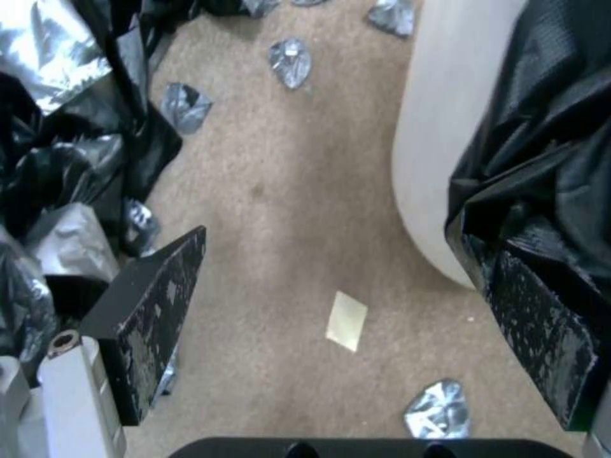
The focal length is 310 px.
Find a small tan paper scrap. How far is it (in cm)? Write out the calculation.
Position in the image: (347, 312)
Opposite edges: (329, 316), (363, 326)
Apparent size = √((363 - 329)² + (326 - 316)²) = 35 px
Real size ≈ 3.7 cm
Depth = focal length × real size / apparent size = 310 × 3.7 / 35 = 32.8 cm
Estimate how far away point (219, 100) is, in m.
0.409
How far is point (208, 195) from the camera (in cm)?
38.1
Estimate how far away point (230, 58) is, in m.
0.422
